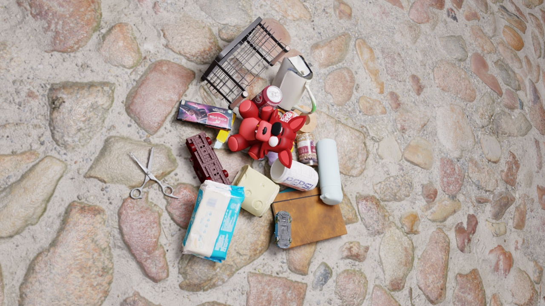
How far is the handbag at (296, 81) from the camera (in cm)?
119.1
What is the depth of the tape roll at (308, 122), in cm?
127.7
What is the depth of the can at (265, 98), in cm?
117.5
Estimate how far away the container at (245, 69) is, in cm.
114.6
